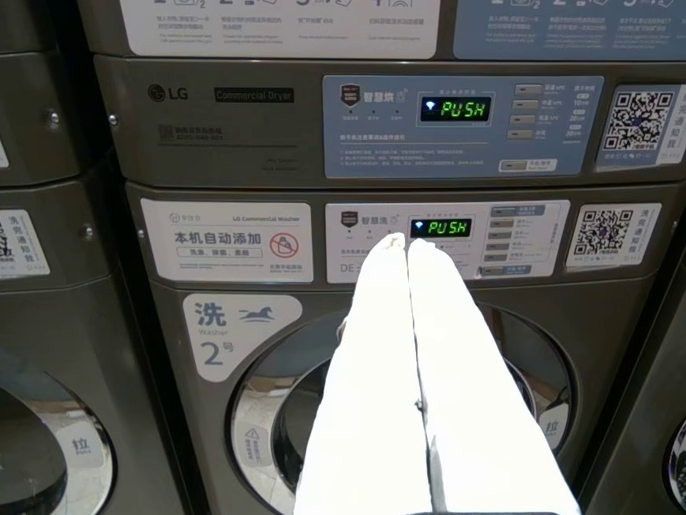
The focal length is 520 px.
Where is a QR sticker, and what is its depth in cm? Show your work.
Position in the image: (640, 109)
Opposite edges: (637, 150), (639, 92)
Span in the image = sqrt((639 - 637)^2 + (150 - 92)^2) = 58 px
Physical span ≈ 6.2 cm
Distance = focal length * physical span / span in the image = 520 * 6.2 / 58 = 55.6 cm
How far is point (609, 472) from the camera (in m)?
0.917
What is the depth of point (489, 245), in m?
0.614
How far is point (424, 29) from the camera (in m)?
0.477
